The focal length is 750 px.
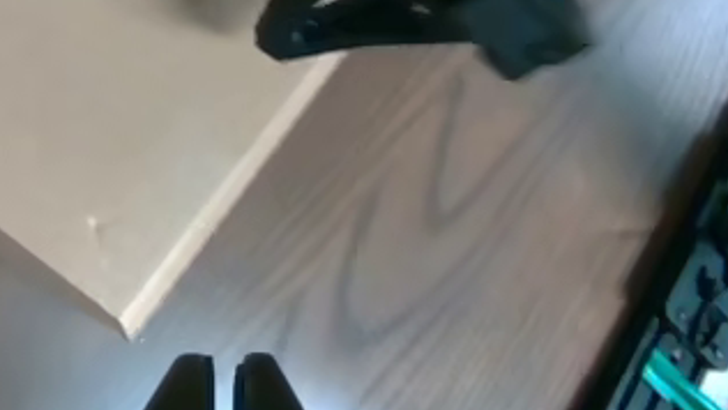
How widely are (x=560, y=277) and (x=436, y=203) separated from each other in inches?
4.30

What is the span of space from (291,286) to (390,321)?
0.229 ft

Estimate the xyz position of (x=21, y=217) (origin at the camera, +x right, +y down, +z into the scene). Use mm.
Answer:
(-133, 6, 277)

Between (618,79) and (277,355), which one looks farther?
(618,79)

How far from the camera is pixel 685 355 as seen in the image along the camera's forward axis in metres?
0.573

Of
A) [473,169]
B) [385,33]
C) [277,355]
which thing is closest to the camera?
[385,33]

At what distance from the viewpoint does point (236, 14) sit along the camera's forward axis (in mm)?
333

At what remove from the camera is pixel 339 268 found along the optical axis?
1.525ft

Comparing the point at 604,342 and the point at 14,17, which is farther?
the point at 604,342

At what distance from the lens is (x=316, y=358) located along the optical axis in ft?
1.481

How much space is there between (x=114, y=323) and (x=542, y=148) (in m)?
0.353

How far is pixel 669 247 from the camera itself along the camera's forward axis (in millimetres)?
603

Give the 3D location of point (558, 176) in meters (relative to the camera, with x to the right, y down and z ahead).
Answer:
(0.133, -0.022, 0.562)

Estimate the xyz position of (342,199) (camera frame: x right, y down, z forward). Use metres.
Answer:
(-0.015, -0.004, 0.470)

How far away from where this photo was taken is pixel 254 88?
1.093 feet

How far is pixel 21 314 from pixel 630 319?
41.5 cm

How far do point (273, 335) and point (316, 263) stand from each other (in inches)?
1.98

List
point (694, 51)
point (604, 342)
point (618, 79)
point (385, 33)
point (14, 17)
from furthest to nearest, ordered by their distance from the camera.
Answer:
1. point (694, 51)
2. point (618, 79)
3. point (604, 342)
4. point (14, 17)
5. point (385, 33)

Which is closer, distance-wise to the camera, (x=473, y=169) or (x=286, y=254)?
(x=286, y=254)

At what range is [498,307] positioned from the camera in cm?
52.2

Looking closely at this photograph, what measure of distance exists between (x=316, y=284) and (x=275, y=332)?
0.127ft

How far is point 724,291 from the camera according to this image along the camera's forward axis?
1.943 ft

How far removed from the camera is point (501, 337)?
1.709 feet
